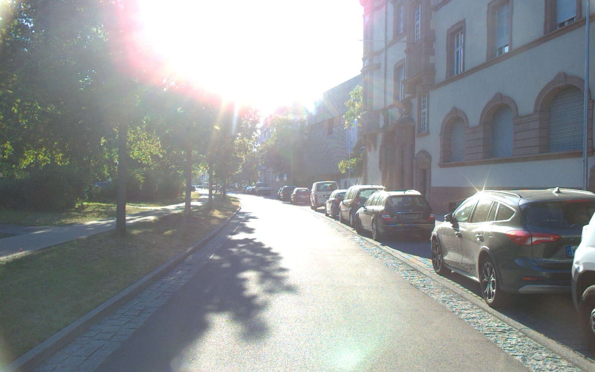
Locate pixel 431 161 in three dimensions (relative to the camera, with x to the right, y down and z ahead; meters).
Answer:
(7.43, -1.32, 28.43)

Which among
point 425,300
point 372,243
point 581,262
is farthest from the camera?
point 372,243

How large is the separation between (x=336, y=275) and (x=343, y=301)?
2302 millimetres

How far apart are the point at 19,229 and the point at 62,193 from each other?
6914 millimetres

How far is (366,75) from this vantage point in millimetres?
38445

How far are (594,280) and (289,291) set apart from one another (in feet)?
12.7

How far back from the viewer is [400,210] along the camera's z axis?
49.1ft

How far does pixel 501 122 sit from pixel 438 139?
539 centimetres

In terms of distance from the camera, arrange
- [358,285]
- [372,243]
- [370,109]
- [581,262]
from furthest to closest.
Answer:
[370,109]
[372,243]
[358,285]
[581,262]

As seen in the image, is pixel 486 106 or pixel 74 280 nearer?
pixel 74 280

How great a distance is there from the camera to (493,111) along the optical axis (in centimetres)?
2275

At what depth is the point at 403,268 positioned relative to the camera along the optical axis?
10.2 metres

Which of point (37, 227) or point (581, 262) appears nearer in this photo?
point (581, 262)

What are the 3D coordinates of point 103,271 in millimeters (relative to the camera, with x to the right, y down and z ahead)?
(-3130, 1313, 8332)

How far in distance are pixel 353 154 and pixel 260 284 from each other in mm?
45794

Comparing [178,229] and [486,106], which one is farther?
[486,106]

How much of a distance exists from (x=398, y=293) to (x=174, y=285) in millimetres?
3417

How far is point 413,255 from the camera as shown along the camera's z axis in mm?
12077

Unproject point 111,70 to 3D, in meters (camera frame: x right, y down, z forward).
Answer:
(-4.32, -2.55, 11.96)

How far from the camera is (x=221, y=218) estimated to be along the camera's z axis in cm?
2305

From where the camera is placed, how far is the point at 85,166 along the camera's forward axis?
84.7 ft

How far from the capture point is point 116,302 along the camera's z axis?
646 cm

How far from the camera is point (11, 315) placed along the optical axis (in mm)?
5655
